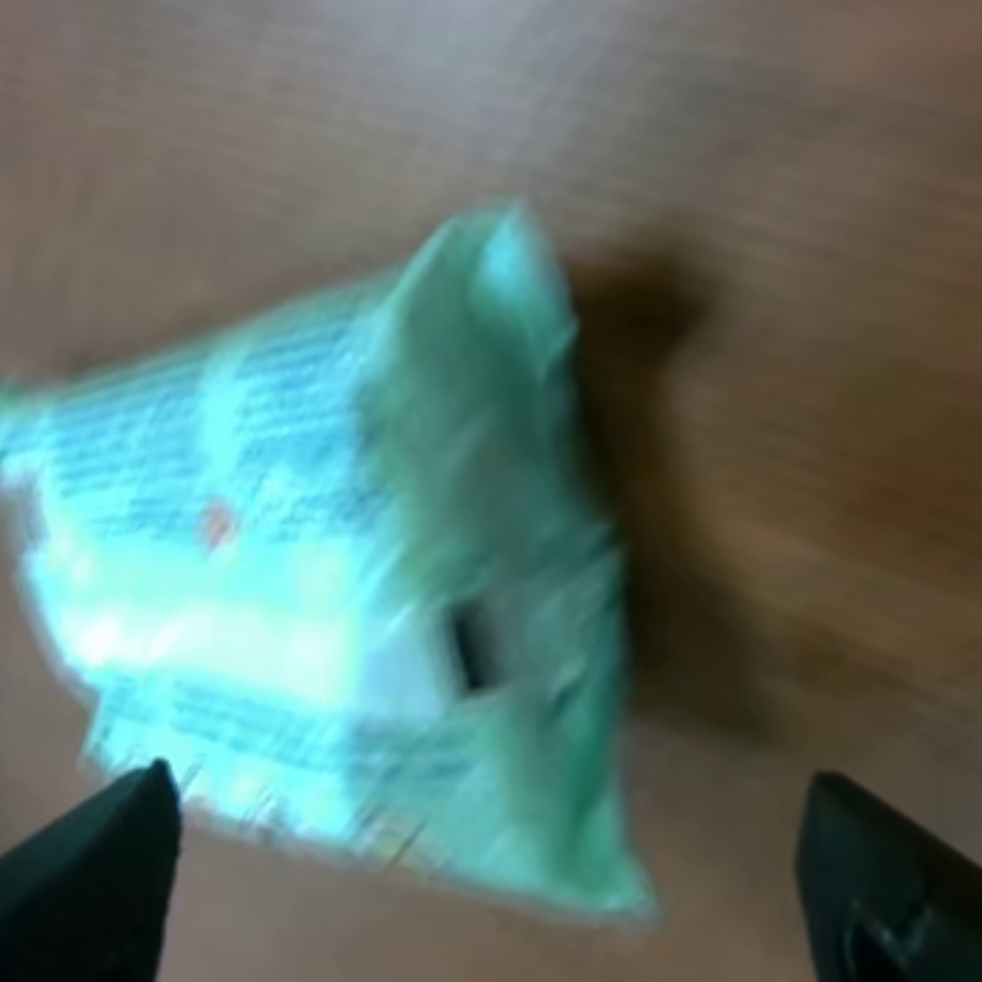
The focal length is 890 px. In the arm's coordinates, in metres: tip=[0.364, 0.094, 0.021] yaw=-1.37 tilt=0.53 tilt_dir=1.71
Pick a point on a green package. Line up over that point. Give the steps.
Green package: at (323, 568)
Spot straight below the gripper: (505, 790)
Offset right in the picture ≈ -0.023 m
Offset up in the picture ≈ 0.022 m
Picture right, in the arm's axes = (cos(yaw), sin(yaw)) = (cos(-1.37), sin(-1.37)) = (0.199, -0.980)
Picture up, in the arm's axes = (-sin(yaw), cos(yaw)) = (0.980, 0.199)
Move = offset right × picture right + offset up × picture up = -0.023 × (0.199, -0.980) + 0.022 × (0.980, 0.199) = (0.017, 0.027) m
New position = tip + move = (0.364, 0.094) + (0.017, 0.027) = (0.381, 0.121) m
Length of the move = √(0.017² + 0.027²) = 0.032 m
Already lined up (within 0.02 m)? 0.032 ≥ 0.02, so no
